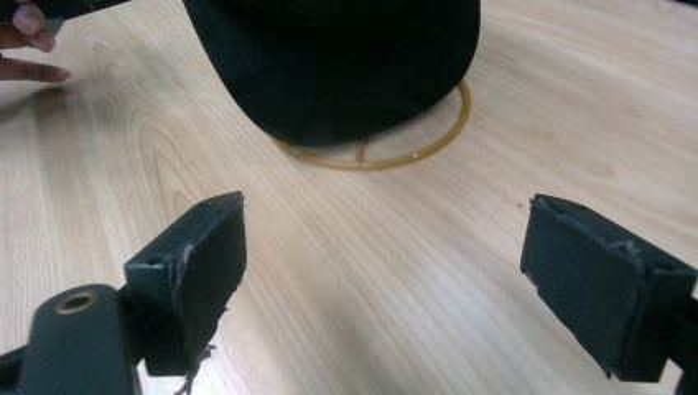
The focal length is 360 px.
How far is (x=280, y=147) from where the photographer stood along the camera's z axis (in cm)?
25.4

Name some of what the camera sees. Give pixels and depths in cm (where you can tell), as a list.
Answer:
- cap [338, 56]: 21.2 cm
- ring [428, 144]

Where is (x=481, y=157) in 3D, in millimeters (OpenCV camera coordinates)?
(88, -27, 233)

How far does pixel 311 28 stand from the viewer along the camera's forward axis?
0.636ft

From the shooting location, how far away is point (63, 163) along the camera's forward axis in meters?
0.258

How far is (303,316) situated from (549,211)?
0.126 metres

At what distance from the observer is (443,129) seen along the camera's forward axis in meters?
0.254

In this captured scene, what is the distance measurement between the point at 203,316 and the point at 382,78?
0.627 feet

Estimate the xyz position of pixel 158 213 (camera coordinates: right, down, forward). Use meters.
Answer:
(-0.118, 0.009, 0.222)

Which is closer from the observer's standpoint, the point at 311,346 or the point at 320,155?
the point at 311,346

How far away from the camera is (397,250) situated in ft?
0.636

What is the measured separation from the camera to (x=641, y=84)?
27.1 centimetres

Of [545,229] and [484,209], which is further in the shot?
[484,209]

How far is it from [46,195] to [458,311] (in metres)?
0.270

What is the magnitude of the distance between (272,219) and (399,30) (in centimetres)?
14.0

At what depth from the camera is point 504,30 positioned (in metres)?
0.340

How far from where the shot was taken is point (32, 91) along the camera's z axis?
1.068 feet

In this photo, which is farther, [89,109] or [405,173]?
[89,109]
